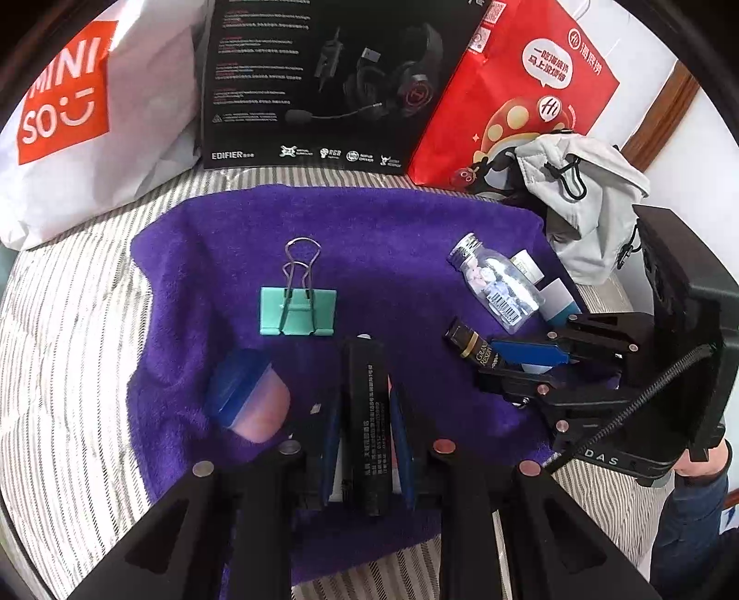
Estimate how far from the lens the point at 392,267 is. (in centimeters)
20.2cm
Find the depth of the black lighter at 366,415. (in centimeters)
10.9cm
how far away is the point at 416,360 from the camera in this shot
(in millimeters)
173mm
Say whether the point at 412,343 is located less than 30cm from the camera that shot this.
yes
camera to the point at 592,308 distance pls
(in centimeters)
29.4cm
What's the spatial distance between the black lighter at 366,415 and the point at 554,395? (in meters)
0.104m
